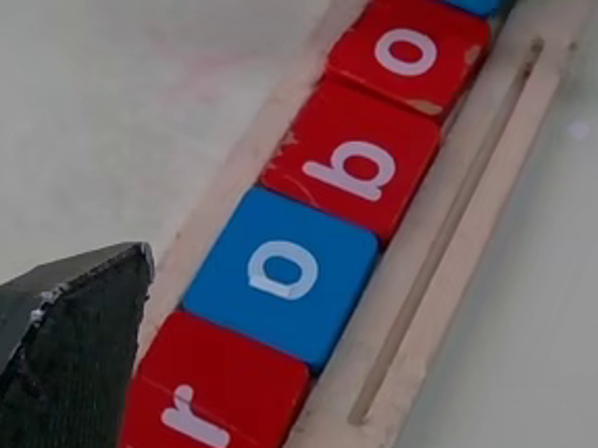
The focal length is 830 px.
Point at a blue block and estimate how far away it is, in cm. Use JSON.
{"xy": [282, 280], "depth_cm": 16.6}
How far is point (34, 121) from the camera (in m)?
0.195
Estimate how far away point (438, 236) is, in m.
0.180
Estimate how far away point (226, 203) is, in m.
0.182
